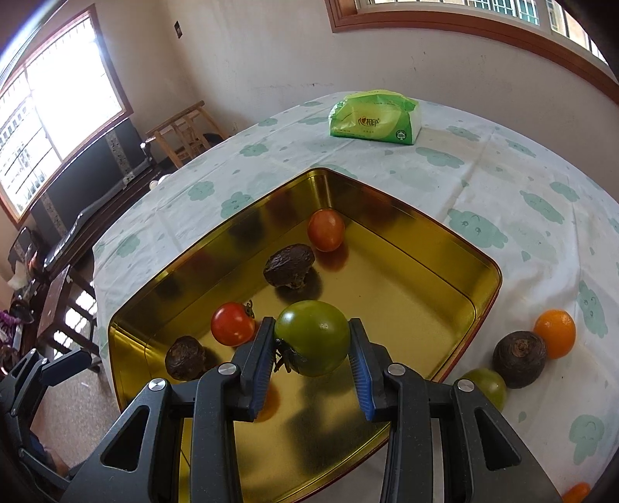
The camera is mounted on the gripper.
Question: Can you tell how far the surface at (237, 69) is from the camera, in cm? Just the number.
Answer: 115.4

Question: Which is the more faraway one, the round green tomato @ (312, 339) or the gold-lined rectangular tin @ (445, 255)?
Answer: gold-lined rectangular tin

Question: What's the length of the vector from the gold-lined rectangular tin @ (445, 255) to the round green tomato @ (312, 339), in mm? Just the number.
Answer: 107

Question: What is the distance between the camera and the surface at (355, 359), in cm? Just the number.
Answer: 9.5

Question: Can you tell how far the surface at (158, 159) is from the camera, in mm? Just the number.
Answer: 1768

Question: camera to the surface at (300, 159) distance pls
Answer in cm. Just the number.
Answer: 31.9

